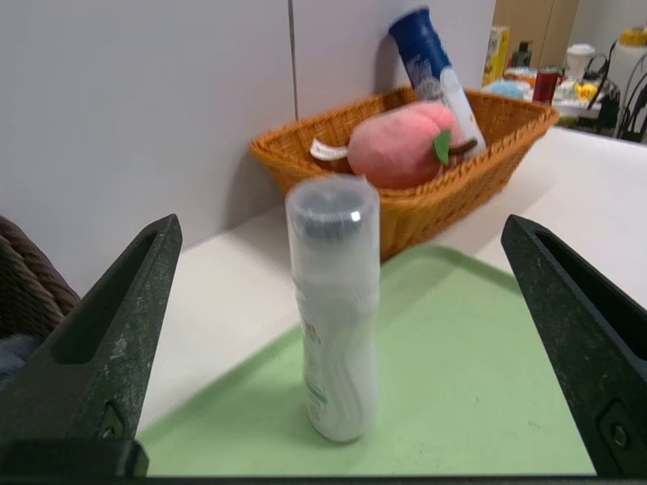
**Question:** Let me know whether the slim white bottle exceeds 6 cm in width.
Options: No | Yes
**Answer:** No

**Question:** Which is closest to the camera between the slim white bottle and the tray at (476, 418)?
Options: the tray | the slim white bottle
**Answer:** the slim white bottle

